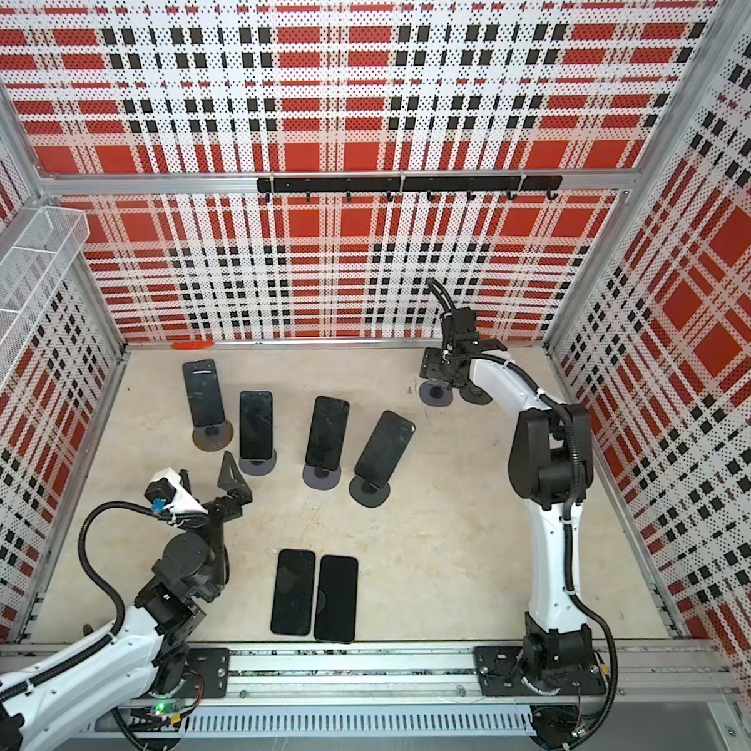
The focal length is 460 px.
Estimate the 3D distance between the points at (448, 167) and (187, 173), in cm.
51.9
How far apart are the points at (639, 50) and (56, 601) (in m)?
1.39
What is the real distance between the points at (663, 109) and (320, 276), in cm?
72.4
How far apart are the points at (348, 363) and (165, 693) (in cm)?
81.1
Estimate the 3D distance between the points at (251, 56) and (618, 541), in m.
1.13
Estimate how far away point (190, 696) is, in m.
0.72
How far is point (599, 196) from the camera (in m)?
0.96
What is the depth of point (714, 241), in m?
0.77
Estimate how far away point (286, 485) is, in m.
0.98
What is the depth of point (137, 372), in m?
1.19
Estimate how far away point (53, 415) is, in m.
0.99
